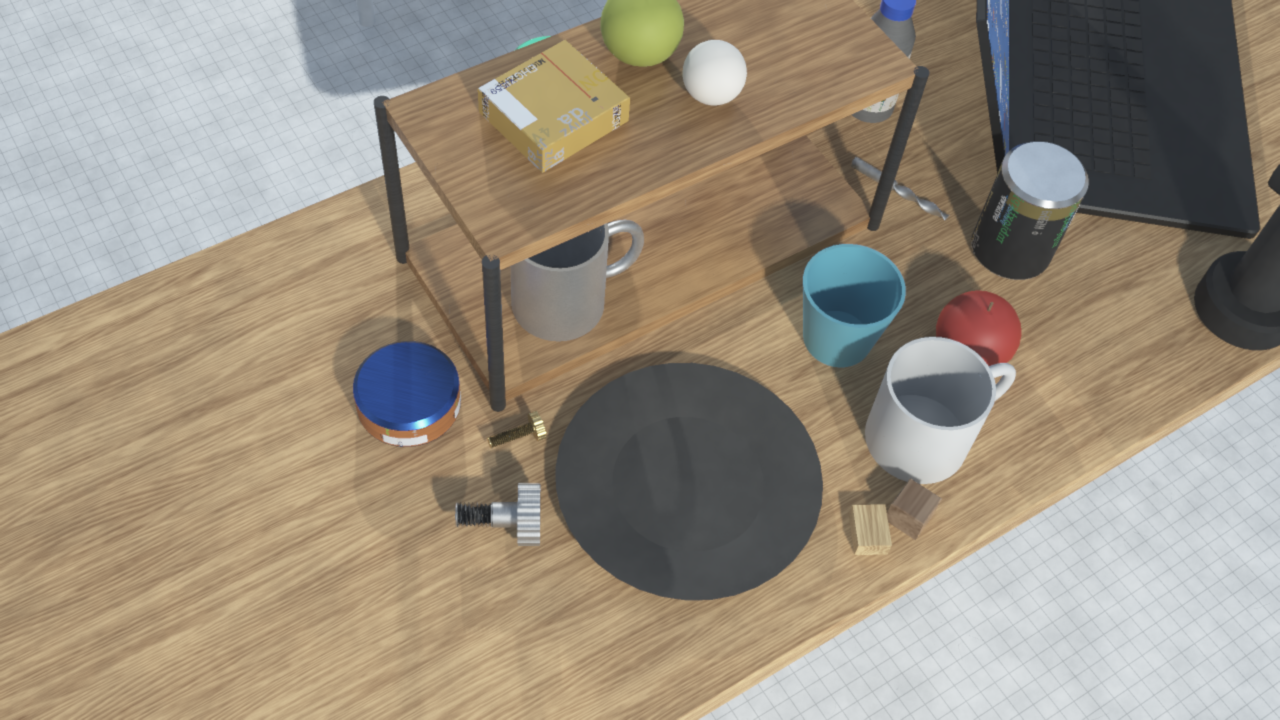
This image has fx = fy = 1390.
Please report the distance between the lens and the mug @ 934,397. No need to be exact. The camera's distance to the mug @ 934,397 comes out to 1171 millimetres.
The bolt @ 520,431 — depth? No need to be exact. Measured from the camera, the bolt @ 520,431 is 1120 millimetres away.
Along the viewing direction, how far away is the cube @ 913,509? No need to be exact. The camera is separated from the cube @ 913,509 by 1087 millimetres.
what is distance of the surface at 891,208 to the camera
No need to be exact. The camera's distance to the surface at 891,208 comes out to 1290 millimetres.
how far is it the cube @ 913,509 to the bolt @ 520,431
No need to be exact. The cube @ 913,509 and the bolt @ 520,431 are 317 millimetres apart.
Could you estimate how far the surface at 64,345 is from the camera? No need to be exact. The z-distance from the camera to the surface at 64,345 is 1157 millimetres.
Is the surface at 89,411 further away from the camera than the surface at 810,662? No.
